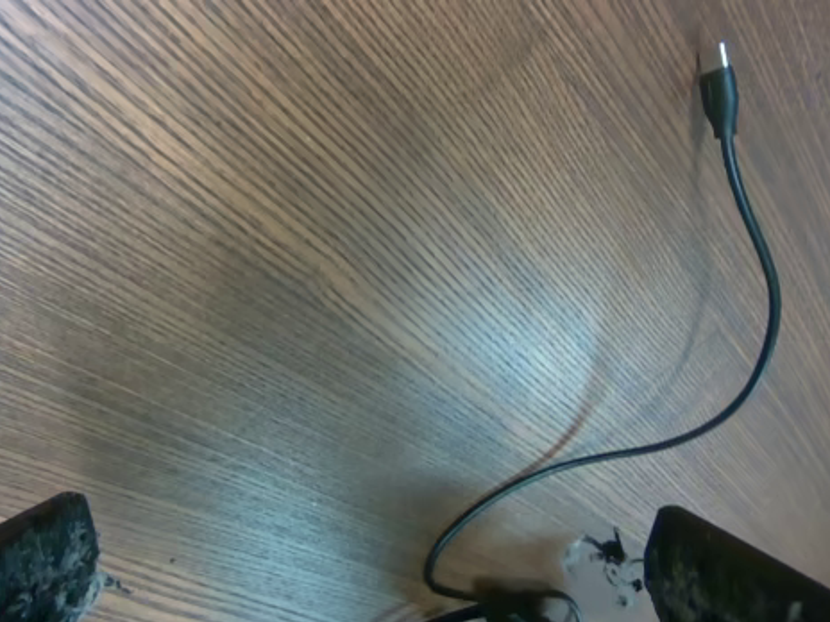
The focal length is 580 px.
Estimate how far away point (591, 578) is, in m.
0.337
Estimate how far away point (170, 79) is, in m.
0.139
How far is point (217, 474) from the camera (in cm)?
20.5
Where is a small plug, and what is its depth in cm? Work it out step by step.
Pixel: (718, 72)
Edge pixels: (710, 49), (728, 136)
Apparent size = sqrt((728 - 710)^2 + (136 - 49)^2) = 89 px
True size ≈ 3.1 cm
Depth = focal length * true size / apparent size = 580 * 3.1 / 89 = 20.2 cm
